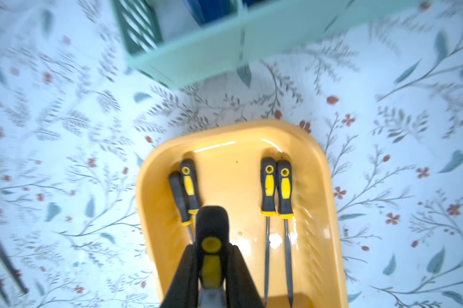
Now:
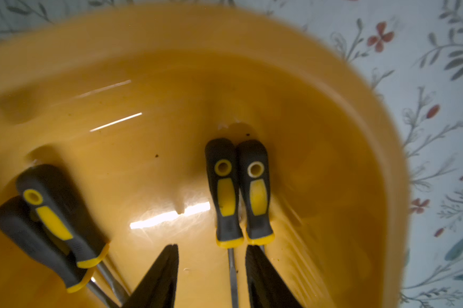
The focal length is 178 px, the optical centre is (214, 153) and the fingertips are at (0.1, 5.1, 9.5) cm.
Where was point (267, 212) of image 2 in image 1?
[290, 199]
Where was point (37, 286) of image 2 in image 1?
[169, 219]
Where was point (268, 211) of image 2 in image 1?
[290, 198]
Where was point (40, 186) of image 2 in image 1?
[189, 166]
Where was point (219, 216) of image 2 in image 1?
[264, 195]
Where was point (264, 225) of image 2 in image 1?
[288, 206]
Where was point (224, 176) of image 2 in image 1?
[269, 173]
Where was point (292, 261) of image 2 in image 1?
[302, 234]
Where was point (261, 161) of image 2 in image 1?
[287, 168]
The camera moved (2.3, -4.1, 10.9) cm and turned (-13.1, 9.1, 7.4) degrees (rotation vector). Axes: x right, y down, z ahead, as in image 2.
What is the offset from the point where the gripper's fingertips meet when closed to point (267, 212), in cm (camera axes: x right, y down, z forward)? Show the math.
Match in image 1: (290, 199)
Lens distortion: small
With the camera's turn undone = (290, 199) rotated by (13.1, -9.1, -7.4) degrees = (259, 149)
Disparity in y = 149 - 212 = -63 px
Pixels from centre = 149 - 153 = -4 px
Depth = (focal length * move down - pixels from centre * move ahead) / disparity = (178 * (-4.1) - (-4) * 10.9) / (-63) = (-729.8 - (-43.6)) / (-63) = -686.2 / (-63) = 10.9 cm
Right of the camera ≈ 3.3 cm
Down from the camera ≈ 3.4 cm
Offset = (right, down, depth) - fingertips = (3.3, 3.4, 10.9) - (0.1, 5.1, 9.5) = (3.2, -1.7, 1.4) cm
Between the fingers? no
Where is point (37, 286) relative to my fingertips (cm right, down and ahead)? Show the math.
Match in image 1: (169, 219)
Lens distortion: small
With the camera's turn undone = (169, 219) rotated by (13.1, -9.1, -7.4) degrees = (148, 185)
Disparity in x = 148 - 37 = 111 px
Pixels from centre = 148 - 214 = -66 px
Depth = (focal length * move right - pixels from centre * move ahead) / disparity = (178 * 2.3 - (-66) * 10.9) / 111 = (409.4 - (-719.4)) / 111 = 1128.8 / 111 = 10.2 cm
Right of the camera ≈ -10.1 cm
Down from the camera ≈ 7.2 cm
Offset = (right, down, depth) - fingertips = (-10.1, 7.2, 10.2) - (0.1, 5.1, 9.5) = (-10.2, 2.1, 0.7) cm
Between the fingers? no
